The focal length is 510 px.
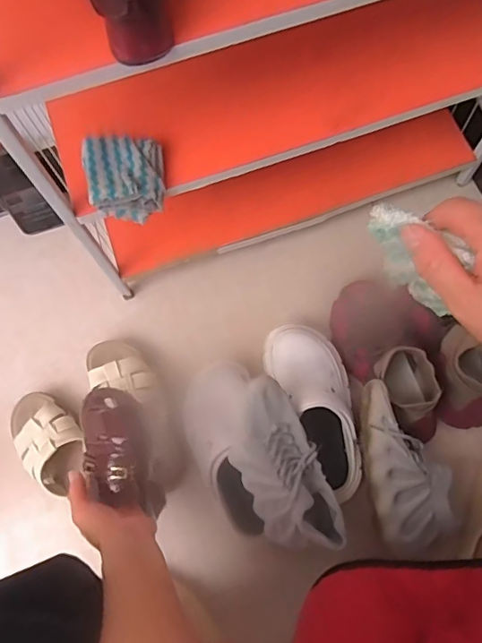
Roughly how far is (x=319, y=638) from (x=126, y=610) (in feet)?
0.594

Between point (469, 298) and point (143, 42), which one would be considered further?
point (143, 42)

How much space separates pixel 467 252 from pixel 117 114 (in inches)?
19.85

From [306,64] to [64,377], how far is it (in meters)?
0.582

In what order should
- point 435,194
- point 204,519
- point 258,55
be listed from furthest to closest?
point 435,194
point 204,519
point 258,55

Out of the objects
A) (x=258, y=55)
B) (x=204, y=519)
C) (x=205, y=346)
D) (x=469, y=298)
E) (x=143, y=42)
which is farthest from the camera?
(x=205, y=346)

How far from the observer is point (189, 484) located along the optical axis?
2.415 ft

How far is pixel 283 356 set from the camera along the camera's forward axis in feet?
2.410

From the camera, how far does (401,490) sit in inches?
25.78

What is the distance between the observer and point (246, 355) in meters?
0.848

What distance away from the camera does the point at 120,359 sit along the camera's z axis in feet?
2.549

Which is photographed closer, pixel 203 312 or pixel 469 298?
pixel 469 298

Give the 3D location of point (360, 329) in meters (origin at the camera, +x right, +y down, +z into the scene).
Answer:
(0.183, 0.012, 0.775)

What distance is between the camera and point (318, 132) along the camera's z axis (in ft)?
2.108

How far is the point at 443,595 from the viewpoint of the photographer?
43.5 cm

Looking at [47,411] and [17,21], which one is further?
[47,411]

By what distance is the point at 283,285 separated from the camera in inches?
33.46

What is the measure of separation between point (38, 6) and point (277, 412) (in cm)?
48.9

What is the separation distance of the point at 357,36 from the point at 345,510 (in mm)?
625

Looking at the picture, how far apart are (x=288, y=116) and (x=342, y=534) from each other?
1.730 ft

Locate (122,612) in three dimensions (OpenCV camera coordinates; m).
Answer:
(-0.090, 0.221, 0.385)

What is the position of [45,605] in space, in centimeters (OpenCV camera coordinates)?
(-16.3, 23.7, 42.1)

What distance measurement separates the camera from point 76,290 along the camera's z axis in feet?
2.797
